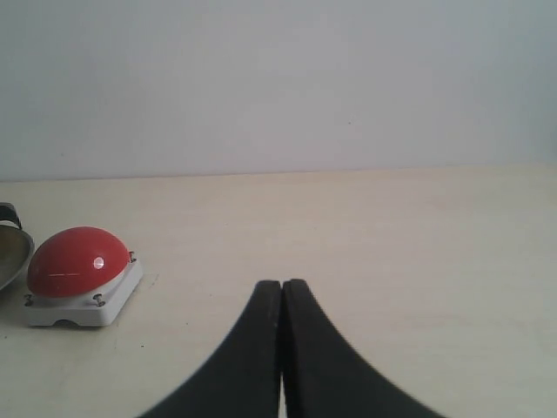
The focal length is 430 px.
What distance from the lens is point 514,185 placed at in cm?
62.4

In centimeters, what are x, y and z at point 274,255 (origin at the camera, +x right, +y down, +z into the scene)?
(-0.3, 7.2, 48.9)

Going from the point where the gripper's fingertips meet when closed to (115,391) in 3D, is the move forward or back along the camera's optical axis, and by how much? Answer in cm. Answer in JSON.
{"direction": "forward", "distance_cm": 21.8}

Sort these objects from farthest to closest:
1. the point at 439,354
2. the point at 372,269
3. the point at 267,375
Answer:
the point at 372,269, the point at 439,354, the point at 267,375

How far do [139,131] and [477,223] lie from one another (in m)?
0.497

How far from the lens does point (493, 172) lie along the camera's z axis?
0.663 meters

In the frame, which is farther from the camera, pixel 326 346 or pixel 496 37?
pixel 496 37

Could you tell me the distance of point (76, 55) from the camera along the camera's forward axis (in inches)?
24.11

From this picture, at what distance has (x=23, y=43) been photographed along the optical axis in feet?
1.989

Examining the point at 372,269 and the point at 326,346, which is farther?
the point at 372,269

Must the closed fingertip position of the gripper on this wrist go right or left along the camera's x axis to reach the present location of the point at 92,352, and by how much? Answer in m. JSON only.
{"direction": "left", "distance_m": 0.161}

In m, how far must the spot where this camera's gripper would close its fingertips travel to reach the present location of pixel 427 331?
0.300

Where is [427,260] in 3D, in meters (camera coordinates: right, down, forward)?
(0.163, 0.074, 0.467)

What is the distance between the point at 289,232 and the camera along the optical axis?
0.534 metres

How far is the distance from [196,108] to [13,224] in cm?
29.4

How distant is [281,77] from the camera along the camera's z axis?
622 millimetres

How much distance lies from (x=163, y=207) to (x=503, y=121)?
20.41 inches

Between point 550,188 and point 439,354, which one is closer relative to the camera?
point 439,354

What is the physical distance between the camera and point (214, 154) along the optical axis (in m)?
0.683

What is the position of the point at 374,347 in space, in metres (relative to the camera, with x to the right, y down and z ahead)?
(0.082, 0.131, 0.362)

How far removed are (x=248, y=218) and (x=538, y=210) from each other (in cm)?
37.3

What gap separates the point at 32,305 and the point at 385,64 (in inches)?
20.42

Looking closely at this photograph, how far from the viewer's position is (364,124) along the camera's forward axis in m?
0.655

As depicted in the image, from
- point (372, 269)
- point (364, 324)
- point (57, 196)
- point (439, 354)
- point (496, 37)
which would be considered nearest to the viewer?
point (439, 354)

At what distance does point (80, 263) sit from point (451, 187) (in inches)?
19.44

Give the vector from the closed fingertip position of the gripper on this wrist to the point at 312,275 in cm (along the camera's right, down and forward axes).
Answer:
(3.5, 5.4, 33.3)

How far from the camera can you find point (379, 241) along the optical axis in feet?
1.657
